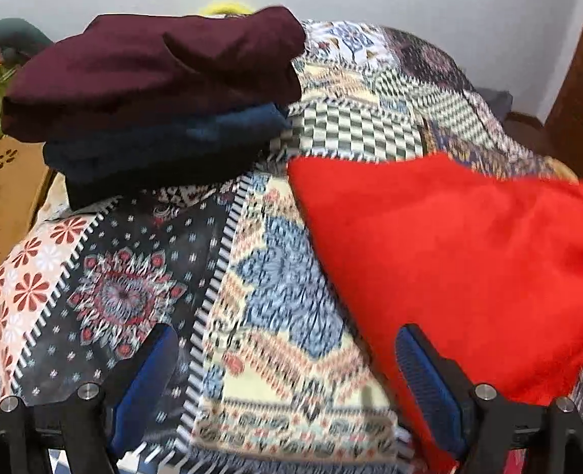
[INFO] measured depth of the maroon garment located at (153, 65): 191mm.
[INFO] the spot at pixel (174, 195) behind the spot at pixel (265, 379) (depth): 119mm.
[INFO] deeper of the spot at pixel (296, 173) and the navy garment located at (168, 141): The spot at pixel (296, 173).
[INFO] the maroon garment located at (153, 65) distance from the navy garment located at (168, 141): 71mm.
[INFO] sensor-to-spot at pixel (394, 413) distance: 158mm.
[INFO] the spot at pixel (443, 38) distance from lens: 1243mm.
[INFO] depth of the spot at pixel (271, 381): 180mm.
[INFO] camera depth of the spot at pixel (128, 271): 236mm.
